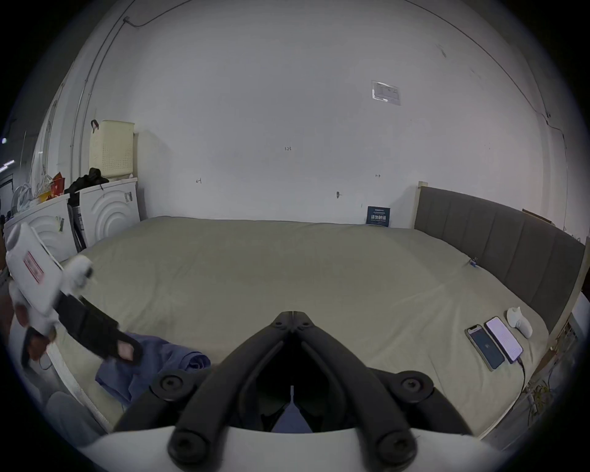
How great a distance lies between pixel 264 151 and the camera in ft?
3.33

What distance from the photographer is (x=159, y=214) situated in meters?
1.17

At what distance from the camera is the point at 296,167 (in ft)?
3.42

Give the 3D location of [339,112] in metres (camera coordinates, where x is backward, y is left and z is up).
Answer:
(-0.911, -0.283, 0.795)

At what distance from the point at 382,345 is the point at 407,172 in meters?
1.17

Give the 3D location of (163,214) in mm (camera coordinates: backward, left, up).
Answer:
(-1169, 1083, 182)

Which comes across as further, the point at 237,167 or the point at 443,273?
the point at 237,167

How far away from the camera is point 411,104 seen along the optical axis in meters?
0.83

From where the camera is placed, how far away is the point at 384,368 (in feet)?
0.72

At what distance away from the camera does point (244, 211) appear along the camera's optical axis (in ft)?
3.76

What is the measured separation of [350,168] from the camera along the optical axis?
3.387ft

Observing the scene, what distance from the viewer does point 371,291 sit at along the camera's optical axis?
0.42m

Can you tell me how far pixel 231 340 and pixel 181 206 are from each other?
1229 millimetres

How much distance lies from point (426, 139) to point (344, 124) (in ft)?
2.15

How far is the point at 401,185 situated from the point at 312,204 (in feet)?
2.16

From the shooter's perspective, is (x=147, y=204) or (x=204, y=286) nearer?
(x=204, y=286)

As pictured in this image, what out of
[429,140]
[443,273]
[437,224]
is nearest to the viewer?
[443,273]

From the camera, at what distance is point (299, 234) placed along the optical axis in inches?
33.37

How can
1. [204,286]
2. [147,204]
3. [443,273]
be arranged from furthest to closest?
[147,204] > [443,273] > [204,286]

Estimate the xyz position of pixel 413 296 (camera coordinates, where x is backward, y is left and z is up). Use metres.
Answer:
(-0.387, -0.323, -0.163)

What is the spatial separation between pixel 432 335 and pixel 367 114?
1.22 metres

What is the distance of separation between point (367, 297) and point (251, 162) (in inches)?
39.79
